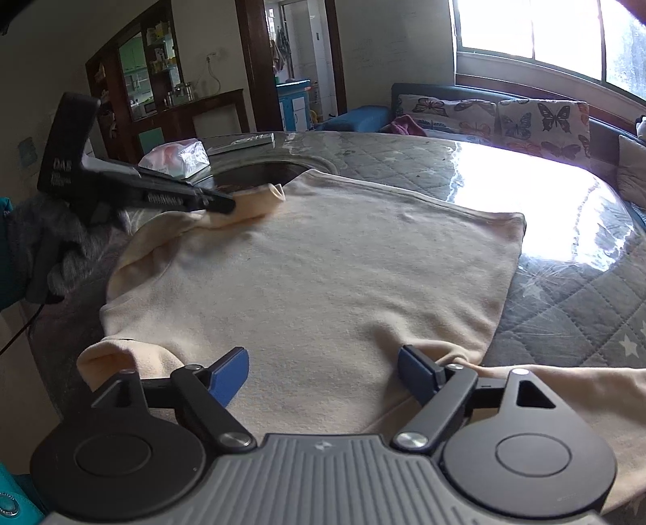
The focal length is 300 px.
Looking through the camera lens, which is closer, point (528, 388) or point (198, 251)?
point (528, 388)

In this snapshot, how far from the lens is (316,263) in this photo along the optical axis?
241 mm

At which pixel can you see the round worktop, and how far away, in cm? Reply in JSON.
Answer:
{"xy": [565, 282], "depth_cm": 19.3}

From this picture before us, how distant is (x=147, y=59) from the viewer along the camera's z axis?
217.5 cm

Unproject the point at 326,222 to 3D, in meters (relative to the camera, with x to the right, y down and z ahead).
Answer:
(0.004, -0.056, 0.290)

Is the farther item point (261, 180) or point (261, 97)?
point (261, 97)

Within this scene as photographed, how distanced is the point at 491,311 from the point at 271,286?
0.159 m

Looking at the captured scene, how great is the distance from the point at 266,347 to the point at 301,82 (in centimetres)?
342.0

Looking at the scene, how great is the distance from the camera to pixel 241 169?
49.0cm

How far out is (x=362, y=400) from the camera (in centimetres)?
14.5

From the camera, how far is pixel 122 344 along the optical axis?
0.151 metres

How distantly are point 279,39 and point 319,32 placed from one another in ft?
2.543

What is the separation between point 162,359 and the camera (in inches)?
6.44

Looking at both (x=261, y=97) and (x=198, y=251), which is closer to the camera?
(x=198, y=251)

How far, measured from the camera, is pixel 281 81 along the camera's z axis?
3004 millimetres

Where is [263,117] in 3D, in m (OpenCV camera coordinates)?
(-0.510, -1.391, 2.259)

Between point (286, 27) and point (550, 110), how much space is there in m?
3.330

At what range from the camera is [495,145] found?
4.541 ft
